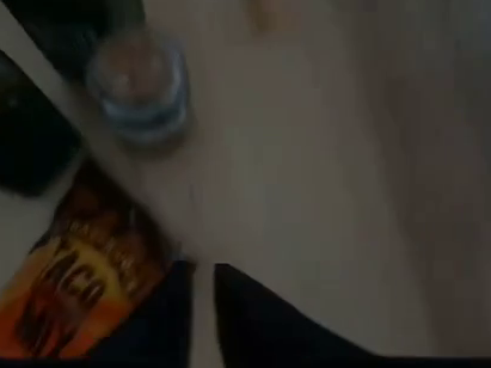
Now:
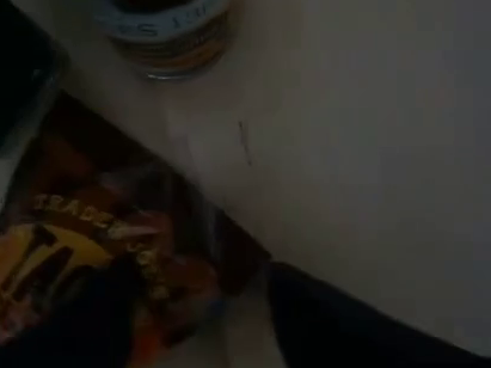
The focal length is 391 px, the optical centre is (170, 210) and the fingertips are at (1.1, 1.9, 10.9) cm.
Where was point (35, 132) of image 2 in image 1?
[71, 182]
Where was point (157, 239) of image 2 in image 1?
[133, 252]
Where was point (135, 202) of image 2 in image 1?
[123, 228]
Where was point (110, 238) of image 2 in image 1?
[106, 249]
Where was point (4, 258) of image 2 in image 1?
[44, 258]
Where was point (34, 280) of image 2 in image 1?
[55, 269]
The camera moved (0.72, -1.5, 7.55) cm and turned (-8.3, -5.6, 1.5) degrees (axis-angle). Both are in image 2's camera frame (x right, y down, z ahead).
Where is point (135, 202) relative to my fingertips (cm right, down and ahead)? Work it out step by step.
Same point in image 1: (123, 228)
Lens distortion: small
Without the rotation = (123, 228) rotated by (8.3, 5.6, -1.5) degrees = (161, 172)
Shift in y = 172 - 202 = -30 px
Pixels from centre = 172 - 210 = -38 px
Depth = (focal length * move down - pixels from centre * move ahead) / shift = (391 * (-1.5) - (-38) * 7.55) / (-30) = (-586.5 - (-286.9)) / (-30) = -299.6 / (-30) = 10.0 cm
Right of the camera = (x - centre x) * depth / focal length = (135 - 170) * 10.0 / 391 = -0.9 cm
Down from the camera = (y - centre y) * depth / focal length = (202 - 210) * 10.0 / 391 = -0.2 cm
Offset = (right, down, depth) - fingertips = (-0.9, -0.2, 10.0) - (1.1, 1.9, 10.9) = (-2.0, -2.1, -0.9) cm
If I closed now, would that point be between the fingertips? no
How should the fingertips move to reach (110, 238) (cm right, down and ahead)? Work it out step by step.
Same point in image 1: (106, 249)
Lens distortion: small
Without the rotation = (106, 249) rotated by (8.3, 5.6, -1.5) degrees = (145, 193)
Shift in y = 193 - 238 = -45 px
Pixels from centre = 193 - 210 = -17 px
Depth = (focal length * move down - pixels from centre * move ahead) / shift = (391 * (-1.5) - (-17) * 7.55) / (-45) = (-586.5 - (-128.35)) / (-45) = -458.15 / (-45) = 10.2 cm
Right of the camera = (x - centre x) * depth / focal length = (110 - 170) * 10.2 / 391 = -1.6 cm
Down from the camera = (y - centre y) * depth / focal length = (238 - 210) * 10.2 / 391 = 0.7 cm
Offset = (right, down, depth) - fingertips = (-1.6, 0.7, 10.2) - (1.1, 1.9, 10.9) = (-2.7, -1.2, -0.7) cm
If I closed now, would that point be between the fingertips? maybe
